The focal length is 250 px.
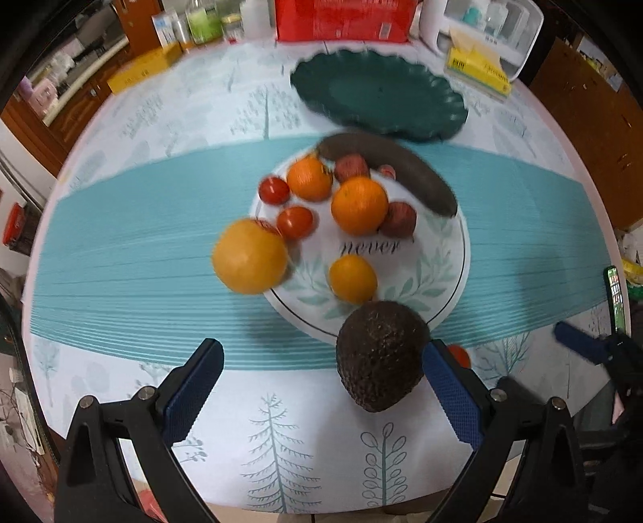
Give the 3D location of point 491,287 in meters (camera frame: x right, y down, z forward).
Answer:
(0.161, 0.013, 0.192)

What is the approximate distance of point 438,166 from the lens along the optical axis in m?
0.231

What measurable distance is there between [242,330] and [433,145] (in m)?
0.280

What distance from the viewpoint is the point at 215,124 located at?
249 mm

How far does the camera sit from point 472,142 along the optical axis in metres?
0.248

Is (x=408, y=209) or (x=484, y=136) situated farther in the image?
(x=484, y=136)

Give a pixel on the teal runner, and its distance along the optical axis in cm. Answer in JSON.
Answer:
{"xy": [120, 250], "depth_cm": 19.9}

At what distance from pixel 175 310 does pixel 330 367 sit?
0.137 meters

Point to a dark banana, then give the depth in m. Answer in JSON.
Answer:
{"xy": [416, 174], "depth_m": 0.192}

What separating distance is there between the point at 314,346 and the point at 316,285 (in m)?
0.047

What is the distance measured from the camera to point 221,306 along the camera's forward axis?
0.185m

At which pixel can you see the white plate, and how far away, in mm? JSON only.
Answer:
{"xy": [434, 281], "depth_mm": 193}

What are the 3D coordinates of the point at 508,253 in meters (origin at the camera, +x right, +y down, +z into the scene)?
(0.197, -0.020, 0.202)

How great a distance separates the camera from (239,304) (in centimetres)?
18.6

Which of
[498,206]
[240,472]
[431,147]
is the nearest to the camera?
[240,472]

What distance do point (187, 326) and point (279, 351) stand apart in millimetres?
80

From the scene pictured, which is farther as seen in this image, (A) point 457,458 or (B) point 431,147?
(B) point 431,147

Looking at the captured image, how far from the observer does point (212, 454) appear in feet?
0.484

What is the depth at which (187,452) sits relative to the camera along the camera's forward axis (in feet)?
0.479

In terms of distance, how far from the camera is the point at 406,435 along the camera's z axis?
0.510ft
